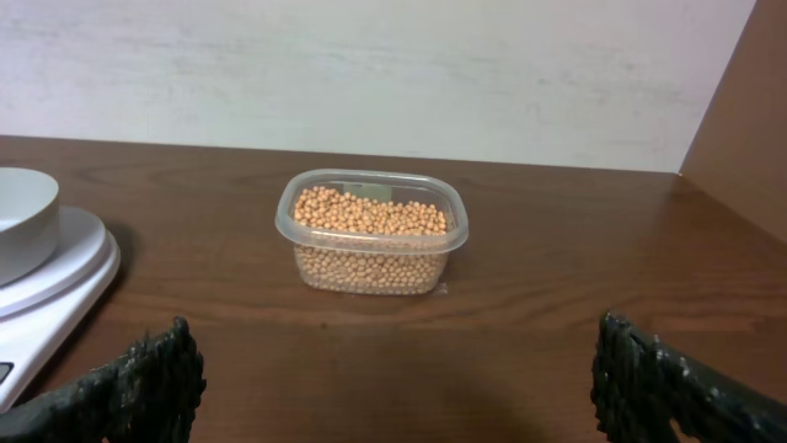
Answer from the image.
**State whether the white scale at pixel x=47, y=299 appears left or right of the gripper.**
left

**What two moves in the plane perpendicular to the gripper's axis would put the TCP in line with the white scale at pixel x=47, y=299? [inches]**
left: 9.5 and down: 3.7

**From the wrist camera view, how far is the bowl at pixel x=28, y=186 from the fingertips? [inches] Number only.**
13.2

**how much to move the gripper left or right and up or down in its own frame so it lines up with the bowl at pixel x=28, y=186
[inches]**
left: 10.5 and down: 1.1

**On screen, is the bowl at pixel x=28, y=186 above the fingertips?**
yes

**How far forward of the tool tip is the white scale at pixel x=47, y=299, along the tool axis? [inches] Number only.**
6.1

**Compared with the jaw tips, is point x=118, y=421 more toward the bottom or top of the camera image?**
bottom

